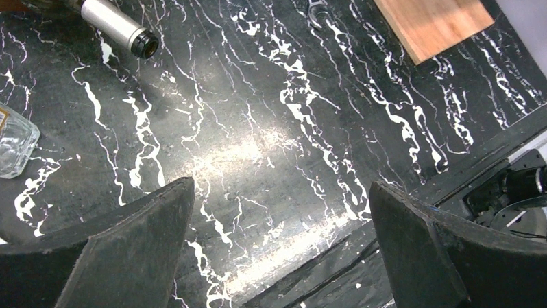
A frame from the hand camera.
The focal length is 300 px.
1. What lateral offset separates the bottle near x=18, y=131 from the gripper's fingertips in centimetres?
26.6 to the left
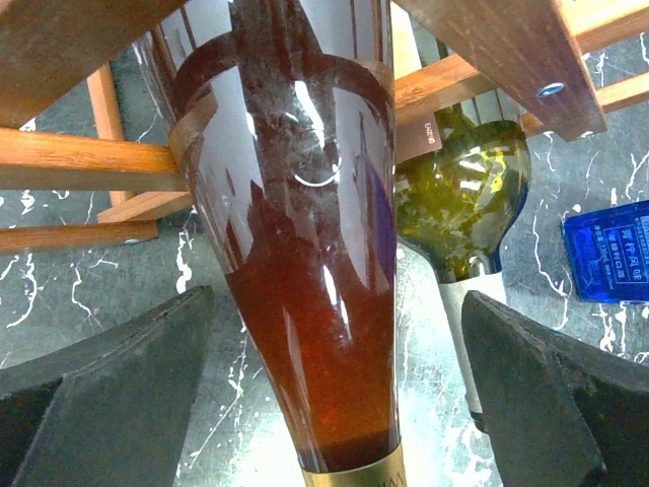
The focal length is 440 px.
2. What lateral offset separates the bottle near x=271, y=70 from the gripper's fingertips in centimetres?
1.4 to the left
